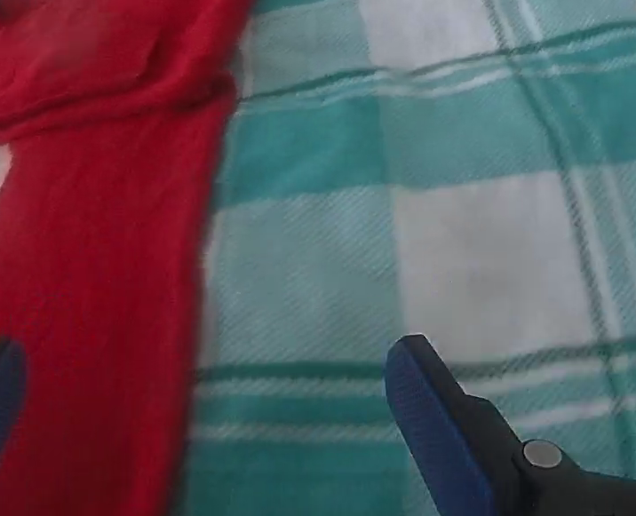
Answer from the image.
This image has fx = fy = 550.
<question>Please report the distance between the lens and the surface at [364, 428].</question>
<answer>182 millimeters</answer>
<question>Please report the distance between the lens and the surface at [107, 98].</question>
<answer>300 millimeters</answer>
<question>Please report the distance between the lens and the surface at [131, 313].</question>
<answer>216 millimeters</answer>
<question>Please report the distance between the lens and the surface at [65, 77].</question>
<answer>315 millimeters</answer>
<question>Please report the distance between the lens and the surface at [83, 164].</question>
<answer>273 millimeters</answer>
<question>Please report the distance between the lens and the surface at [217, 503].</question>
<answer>174 millimeters</answer>
